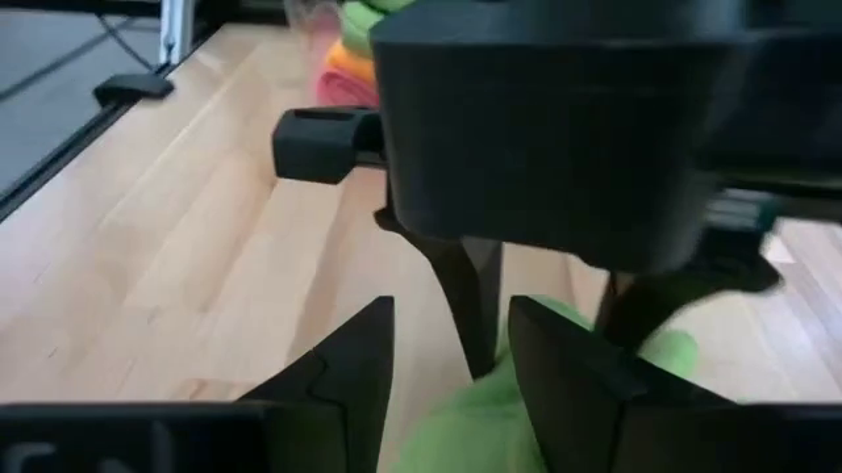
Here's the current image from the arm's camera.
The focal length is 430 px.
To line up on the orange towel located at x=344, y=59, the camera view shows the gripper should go up.
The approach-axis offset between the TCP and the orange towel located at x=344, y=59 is 7.9in.
